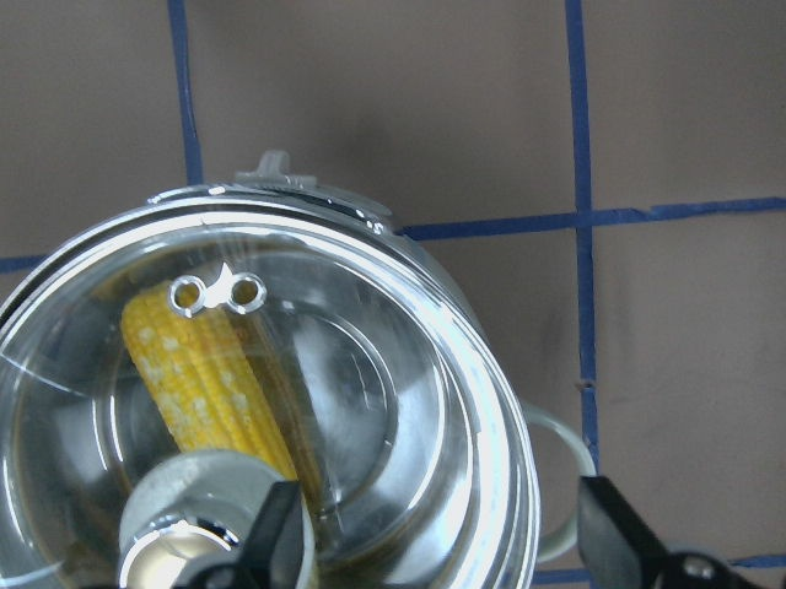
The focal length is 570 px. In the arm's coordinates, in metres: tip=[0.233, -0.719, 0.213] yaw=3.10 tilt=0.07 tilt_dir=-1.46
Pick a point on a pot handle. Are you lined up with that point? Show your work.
Pot handle: at (560, 540)
Where the gripper would land: (421, 384)
Gap right in the picture ≈ 0.058 m
Gap up in the picture ≈ -0.058 m
Picture right, in the arm's axes = (cos(yaw), sin(yaw)) = (cos(3.10), sin(3.10)) = (-0.999, 0.042)
Picture up, in the arm's axes = (-sin(yaw), cos(yaw)) = (-0.042, -0.999)
Move = gap right * picture right + gap up * picture up = 0.058 * (-0.999, 0.042) + (-0.058) * (-0.042, -0.999) = (-0.056, 0.060) m
Goal = tip + move = (0.233, -0.719) + (-0.056, 0.060) = (0.177, -0.659) m
Distance to move = sqrt((-0.056)^2 + 0.060^2) = 0.082 m
Lined up (within 0.02 m)? 0.082 >= 0.02, so no
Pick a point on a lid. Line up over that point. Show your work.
Lid: at (258, 322)
Where the gripper would land: (421, 384)
Gap right in the picture ≈ -0.088 m
Gap up in the picture ≈ 0.038 m
Picture right, in the arm's axes = (cos(yaw), sin(yaw)) = (cos(3.10), sin(3.10)) = (-0.999, 0.042)
Picture up, in the arm's axes = (-sin(yaw), cos(yaw)) = (-0.042, -0.999)
Move = gap right * picture right + gap up * picture up = -0.088 * (-0.999, 0.042) + 0.038 * (-0.042, -0.999) = (0.086, -0.042) m
Goal = tip + move = (0.233, -0.719) + (0.086, -0.042) = (0.319, -0.761) m
Distance to move = sqrt(0.086^2 + (-0.042)^2) = 0.096 m
Lined up already (within 0.02 m)? 0.096 >= 0.02, so no
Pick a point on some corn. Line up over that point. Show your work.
Corn: at (192, 365)
Where the gripper would land: (421, 384)
Gap right in the picture ≈ -0.110 m
Gap up in the picture ≈ 0.022 m
Picture right, in the arm's axes = (cos(yaw), sin(yaw)) = (cos(3.10), sin(3.10)) = (-0.999, 0.042)
Picture up, in the arm's axes = (-sin(yaw), cos(yaw)) = (-0.042, -0.999)
Move = gap right * picture right + gap up * picture up = -0.110 * (-0.999, 0.042) + 0.022 * (-0.042, -0.999) = (0.109, -0.027) m
Goal = tip + move = (0.233, -0.719) + (0.109, -0.027) = (0.342, -0.746) m
Distance to move = sqrt(0.109^2 + (-0.027)^2) = 0.112 m
Lined up already (within 0.02 m)? 0.112 >= 0.02, so no
